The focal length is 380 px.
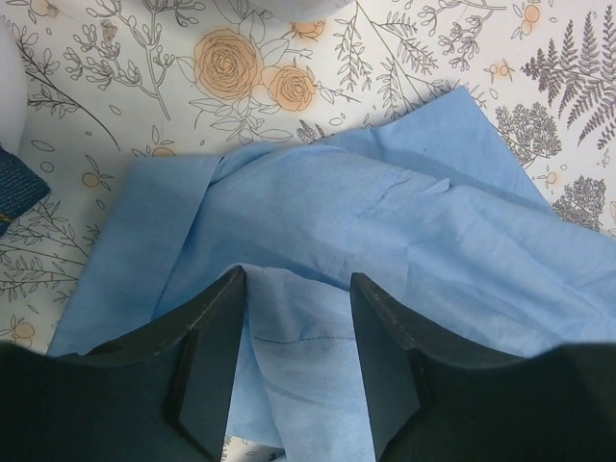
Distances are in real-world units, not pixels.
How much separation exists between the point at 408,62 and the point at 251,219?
5.87 inches

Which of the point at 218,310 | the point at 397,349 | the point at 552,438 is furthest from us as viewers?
the point at 218,310

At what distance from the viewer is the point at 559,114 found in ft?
0.944

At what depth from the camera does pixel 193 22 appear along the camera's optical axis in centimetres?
21.1

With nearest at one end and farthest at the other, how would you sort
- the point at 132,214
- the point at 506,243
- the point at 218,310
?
the point at 218,310, the point at 132,214, the point at 506,243

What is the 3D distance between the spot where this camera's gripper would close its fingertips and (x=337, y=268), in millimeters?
83

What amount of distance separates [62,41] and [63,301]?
144mm

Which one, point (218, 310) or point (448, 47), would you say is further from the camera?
point (448, 47)

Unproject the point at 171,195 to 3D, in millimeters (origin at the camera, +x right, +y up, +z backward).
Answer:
(-70, 21, -204)

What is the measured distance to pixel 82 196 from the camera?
0.213 m

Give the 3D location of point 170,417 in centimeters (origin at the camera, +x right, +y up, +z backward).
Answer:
(-2.3, -3.3, -6.7)

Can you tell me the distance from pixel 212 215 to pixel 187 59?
0.297 feet

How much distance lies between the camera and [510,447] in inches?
1.71

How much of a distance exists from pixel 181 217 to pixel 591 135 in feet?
1.053

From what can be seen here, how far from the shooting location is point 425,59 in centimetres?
25.1

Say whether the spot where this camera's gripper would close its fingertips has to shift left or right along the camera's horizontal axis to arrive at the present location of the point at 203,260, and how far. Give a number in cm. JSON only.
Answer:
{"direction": "left", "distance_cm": 5.4}

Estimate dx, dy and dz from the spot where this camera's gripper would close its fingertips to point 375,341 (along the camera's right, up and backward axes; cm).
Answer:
(2.2, -1.1, 4.8)

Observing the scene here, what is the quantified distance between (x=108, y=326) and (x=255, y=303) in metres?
0.088

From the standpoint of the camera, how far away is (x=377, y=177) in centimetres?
21.3

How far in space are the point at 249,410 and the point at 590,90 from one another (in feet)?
1.115

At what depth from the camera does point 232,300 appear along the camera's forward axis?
124mm

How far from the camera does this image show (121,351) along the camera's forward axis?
0.071 metres

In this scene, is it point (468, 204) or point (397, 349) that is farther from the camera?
point (468, 204)

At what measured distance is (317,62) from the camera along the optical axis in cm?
23.3

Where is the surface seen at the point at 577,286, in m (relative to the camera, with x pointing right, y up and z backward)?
(0.222, -0.041, -0.298)

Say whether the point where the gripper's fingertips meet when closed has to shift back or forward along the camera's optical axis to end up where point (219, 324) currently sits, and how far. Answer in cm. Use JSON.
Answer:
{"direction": "back", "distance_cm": 4.4}

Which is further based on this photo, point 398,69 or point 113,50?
point 398,69
